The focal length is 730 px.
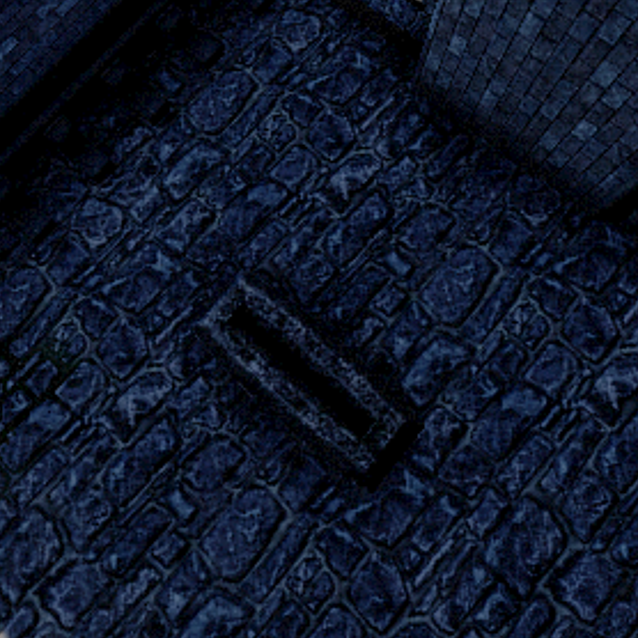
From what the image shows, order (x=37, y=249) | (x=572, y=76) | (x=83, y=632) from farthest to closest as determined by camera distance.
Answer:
(x=37, y=249), (x=83, y=632), (x=572, y=76)

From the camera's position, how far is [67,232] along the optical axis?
846cm

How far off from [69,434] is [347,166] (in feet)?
14.4

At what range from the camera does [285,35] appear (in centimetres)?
892

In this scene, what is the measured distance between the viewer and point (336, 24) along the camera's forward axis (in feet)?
29.4

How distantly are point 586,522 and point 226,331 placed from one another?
13.3 ft

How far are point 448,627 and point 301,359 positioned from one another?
2.88m

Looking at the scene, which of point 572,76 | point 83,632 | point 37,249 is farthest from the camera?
point 37,249

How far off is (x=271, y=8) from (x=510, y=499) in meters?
6.32

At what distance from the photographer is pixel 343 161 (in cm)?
869

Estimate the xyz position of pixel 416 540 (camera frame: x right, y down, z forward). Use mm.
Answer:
(916, 2134, 8132)

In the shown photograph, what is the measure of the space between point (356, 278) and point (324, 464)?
2017 mm

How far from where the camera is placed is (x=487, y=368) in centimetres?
840

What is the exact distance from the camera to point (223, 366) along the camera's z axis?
8.27 m

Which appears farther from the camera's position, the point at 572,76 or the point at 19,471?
the point at 19,471

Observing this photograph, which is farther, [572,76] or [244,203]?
[244,203]

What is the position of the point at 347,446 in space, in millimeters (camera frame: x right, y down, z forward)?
(243, 1231, 8000)

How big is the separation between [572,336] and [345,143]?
129 inches

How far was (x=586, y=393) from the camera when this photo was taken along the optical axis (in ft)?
27.6

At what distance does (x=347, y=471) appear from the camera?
26.7 ft

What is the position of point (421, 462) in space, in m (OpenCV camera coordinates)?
(1.00, 1.40, 8.24)

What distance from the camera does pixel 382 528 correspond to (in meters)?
8.13

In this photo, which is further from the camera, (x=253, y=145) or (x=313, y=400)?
(x=253, y=145)
